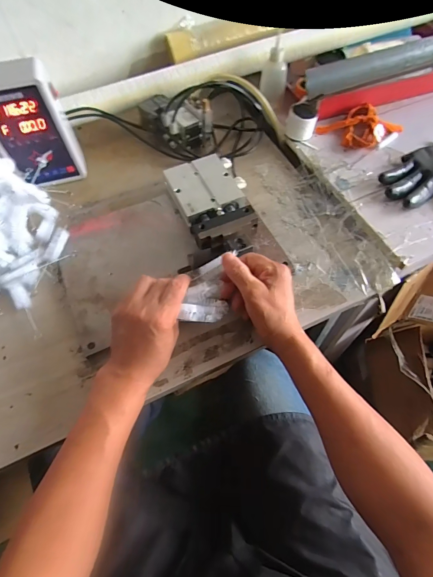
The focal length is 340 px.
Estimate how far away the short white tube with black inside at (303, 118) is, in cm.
61.5
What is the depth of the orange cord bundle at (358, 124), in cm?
62.1
